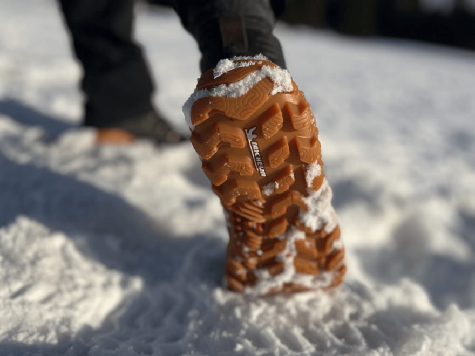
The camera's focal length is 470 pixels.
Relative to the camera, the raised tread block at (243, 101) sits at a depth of 0.425 metres.
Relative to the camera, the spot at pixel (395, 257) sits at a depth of 0.635 metres.
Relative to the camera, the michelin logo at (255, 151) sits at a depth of 0.454 metres.
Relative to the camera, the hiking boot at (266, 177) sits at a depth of 0.475 metres.
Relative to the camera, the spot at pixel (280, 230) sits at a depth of 0.507 metres.
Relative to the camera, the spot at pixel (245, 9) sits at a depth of 0.479 metres.
